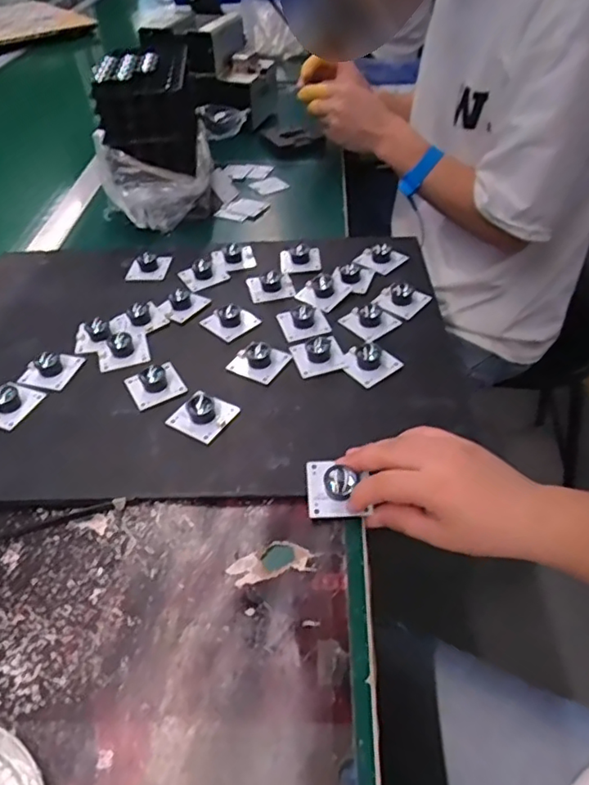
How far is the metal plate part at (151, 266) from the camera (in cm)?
62.9
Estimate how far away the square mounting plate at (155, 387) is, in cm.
48.3
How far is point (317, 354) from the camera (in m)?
0.49
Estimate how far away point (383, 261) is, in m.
0.61
